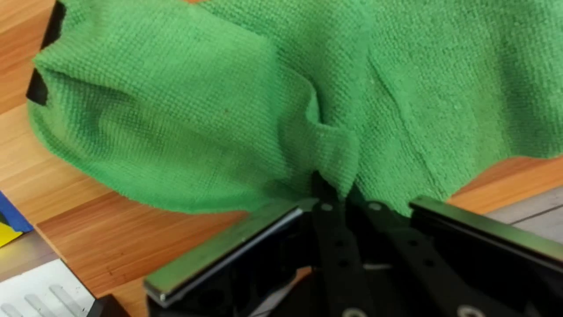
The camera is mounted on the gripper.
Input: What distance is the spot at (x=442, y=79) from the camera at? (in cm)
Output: approx. 15.8 cm
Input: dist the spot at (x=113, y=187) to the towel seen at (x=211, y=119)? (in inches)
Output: approx. 2.7 in
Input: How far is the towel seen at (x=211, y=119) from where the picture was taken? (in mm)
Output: approx. 153 mm
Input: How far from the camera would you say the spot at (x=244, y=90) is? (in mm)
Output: approx. 152 mm
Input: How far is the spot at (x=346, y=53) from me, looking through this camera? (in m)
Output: approx. 0.143 m
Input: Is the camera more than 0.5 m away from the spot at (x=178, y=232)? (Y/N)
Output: N
